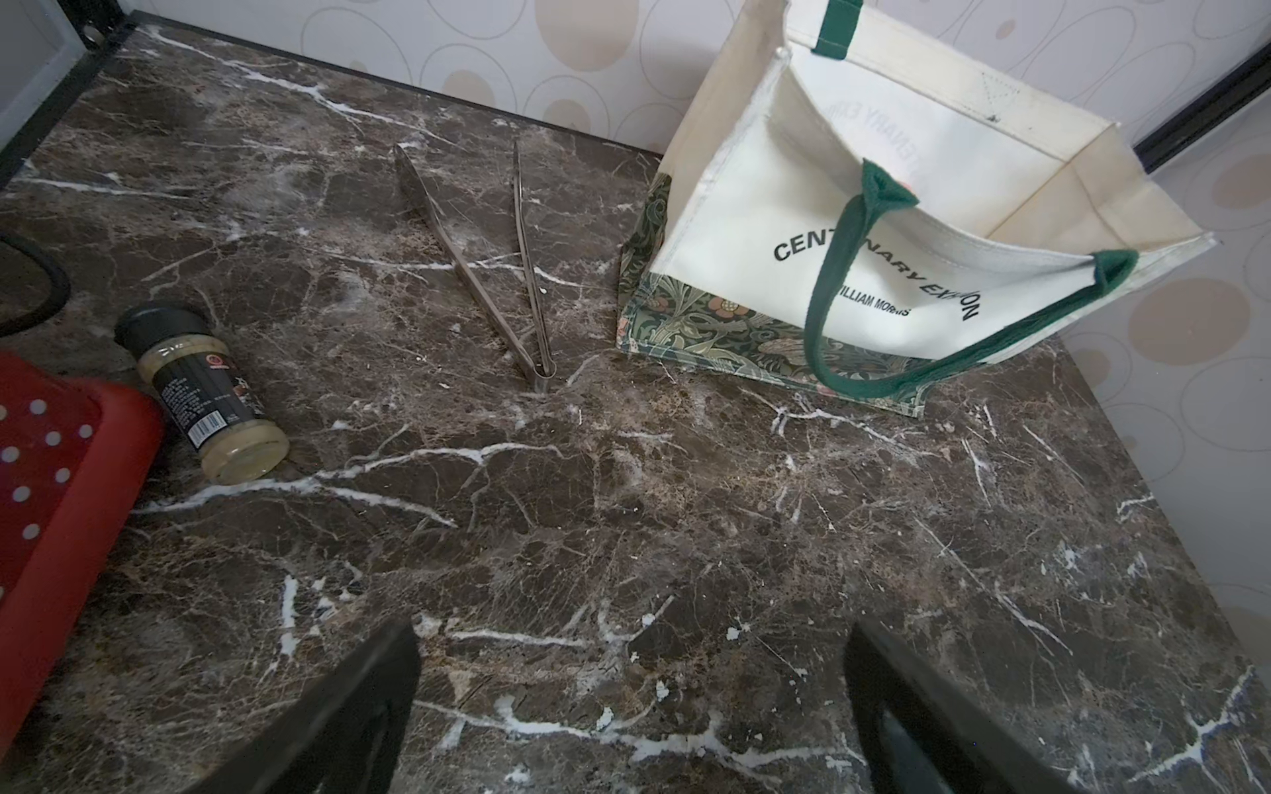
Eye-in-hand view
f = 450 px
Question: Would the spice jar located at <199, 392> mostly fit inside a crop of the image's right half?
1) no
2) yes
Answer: 1) no

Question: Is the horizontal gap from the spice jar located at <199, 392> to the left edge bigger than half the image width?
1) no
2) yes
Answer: 1) no

